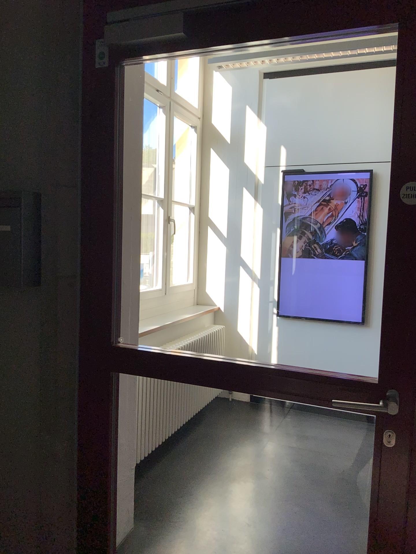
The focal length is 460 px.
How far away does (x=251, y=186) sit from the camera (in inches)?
163

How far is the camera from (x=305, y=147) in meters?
3.94

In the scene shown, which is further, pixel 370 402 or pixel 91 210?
pixel 91 210

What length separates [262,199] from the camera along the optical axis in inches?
161

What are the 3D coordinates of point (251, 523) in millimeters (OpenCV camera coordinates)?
(223, 1309, 2439)

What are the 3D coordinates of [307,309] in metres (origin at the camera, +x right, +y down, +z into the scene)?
(0.85, 0.29, 3.97)

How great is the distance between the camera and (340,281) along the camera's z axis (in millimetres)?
3840

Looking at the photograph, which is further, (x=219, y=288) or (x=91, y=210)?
(x=219, y=288)

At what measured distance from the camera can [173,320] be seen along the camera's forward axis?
12.4 feet

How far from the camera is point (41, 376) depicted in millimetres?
1614

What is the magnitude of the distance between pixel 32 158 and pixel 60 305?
52 centimetres

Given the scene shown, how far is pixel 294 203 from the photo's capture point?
3.98 m

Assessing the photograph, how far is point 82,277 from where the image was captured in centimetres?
161

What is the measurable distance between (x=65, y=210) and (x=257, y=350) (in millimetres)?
2912

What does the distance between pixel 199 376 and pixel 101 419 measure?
1.33 ft

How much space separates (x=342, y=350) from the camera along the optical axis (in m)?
3.90

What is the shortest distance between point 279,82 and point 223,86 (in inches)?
20.0

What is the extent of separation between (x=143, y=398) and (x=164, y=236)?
1709 millimetres

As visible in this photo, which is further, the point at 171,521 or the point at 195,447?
the point at 195,447

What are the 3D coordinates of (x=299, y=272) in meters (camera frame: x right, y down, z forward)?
(0.78, -0.02, 3.99)

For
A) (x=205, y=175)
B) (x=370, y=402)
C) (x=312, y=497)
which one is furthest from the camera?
(x=205, y=175)

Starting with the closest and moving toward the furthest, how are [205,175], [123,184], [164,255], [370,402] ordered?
[370,402] → [123,184] → [164,255] → [205,175]

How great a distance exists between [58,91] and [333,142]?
2811 millimetres
